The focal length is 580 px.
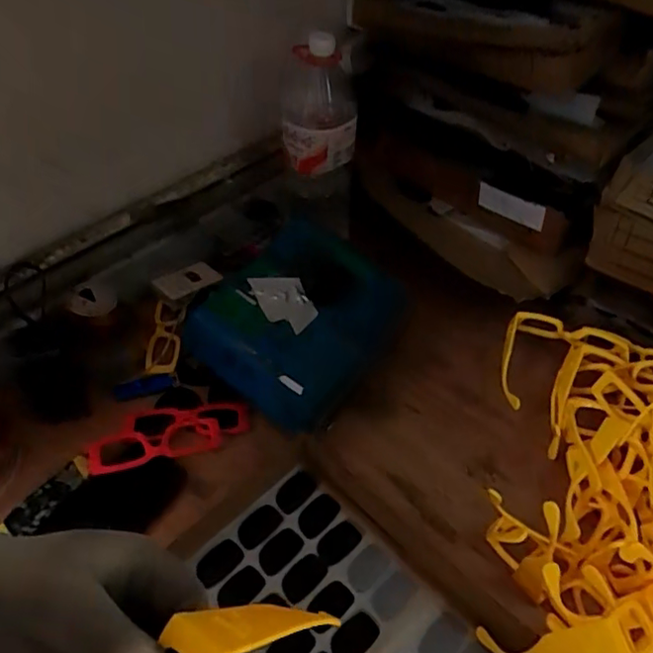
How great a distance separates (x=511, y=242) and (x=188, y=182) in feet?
1.51

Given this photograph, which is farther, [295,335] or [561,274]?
[561,274]

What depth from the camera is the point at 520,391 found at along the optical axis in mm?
782

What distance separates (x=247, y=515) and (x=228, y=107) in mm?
648

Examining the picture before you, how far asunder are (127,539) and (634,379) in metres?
0.65

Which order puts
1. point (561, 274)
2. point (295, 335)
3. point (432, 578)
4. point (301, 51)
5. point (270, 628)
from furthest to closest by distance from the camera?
point (561, 274) > point (301, 51) > point (295, 335) > point (432, 578) > point (270, 628)

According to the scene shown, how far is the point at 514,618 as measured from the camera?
58.7 centimetres

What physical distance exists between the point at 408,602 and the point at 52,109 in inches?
24.54

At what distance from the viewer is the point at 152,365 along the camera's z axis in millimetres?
762

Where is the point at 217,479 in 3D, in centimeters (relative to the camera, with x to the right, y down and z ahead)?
(-12.7, 17.8, 68.0)

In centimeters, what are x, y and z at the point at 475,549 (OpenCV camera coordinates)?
(16.4, 24.6, 64.4)

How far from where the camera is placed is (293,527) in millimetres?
638

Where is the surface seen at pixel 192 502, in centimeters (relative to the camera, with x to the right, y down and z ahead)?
(-15.2, 20.0, 66.4)

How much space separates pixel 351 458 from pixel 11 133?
530 millimetres

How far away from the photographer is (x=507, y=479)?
711 mm

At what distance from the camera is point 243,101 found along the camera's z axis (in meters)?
0.90

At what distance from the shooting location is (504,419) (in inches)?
29.92

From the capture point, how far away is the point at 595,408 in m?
0.70

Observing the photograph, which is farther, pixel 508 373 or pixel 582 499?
pixel 508 373

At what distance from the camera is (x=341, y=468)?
2.189 ft

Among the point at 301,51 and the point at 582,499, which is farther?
the point at 301,51

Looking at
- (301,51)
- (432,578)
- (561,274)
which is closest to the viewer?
(432,578)

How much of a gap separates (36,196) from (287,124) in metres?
0.33
